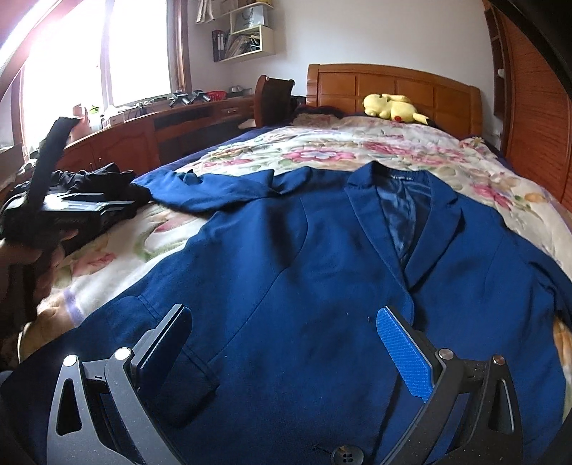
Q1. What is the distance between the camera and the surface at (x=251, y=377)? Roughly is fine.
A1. around 0.13 m

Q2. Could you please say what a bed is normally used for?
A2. It is normally used for sleeping or resting.

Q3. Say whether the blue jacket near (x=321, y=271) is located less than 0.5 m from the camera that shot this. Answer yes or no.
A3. yes

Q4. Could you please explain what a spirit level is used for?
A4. It is used to check whether a surface is perfectly horizontal or vertical.

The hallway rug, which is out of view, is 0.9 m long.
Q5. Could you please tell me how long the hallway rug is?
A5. 0.9 m

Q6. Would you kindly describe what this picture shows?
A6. A dark blue garment is spread out on a floral-covered bed in a bedroom, with gripper fingers visible at the bottom of the view.

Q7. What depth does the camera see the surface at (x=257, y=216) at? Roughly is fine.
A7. around 0.28 m

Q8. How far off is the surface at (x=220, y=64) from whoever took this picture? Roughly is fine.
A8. around 1.48 m

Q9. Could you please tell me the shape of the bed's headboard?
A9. Wide and roughly rectangular

